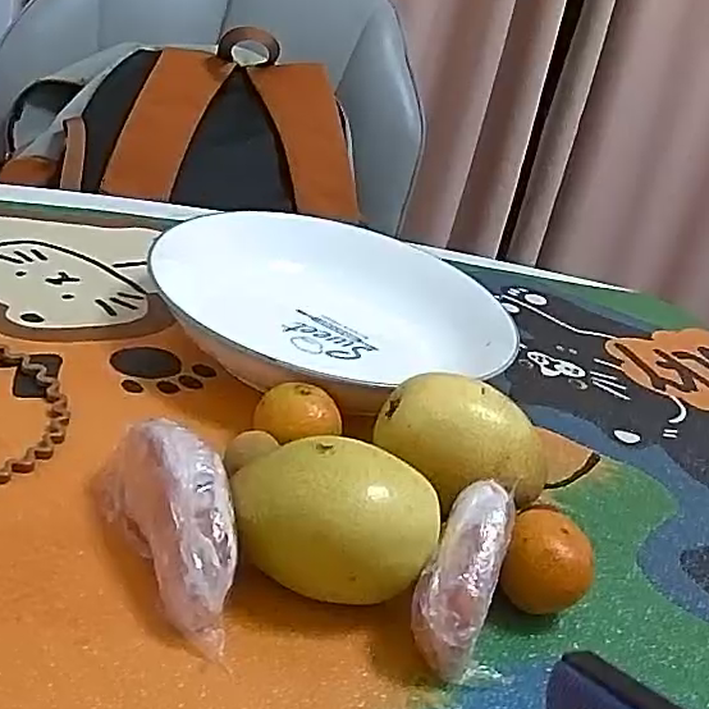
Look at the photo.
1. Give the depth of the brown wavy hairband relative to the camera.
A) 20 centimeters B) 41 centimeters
B
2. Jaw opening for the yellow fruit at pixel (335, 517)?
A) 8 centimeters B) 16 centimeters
A
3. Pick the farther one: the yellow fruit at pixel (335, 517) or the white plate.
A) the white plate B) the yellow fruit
A
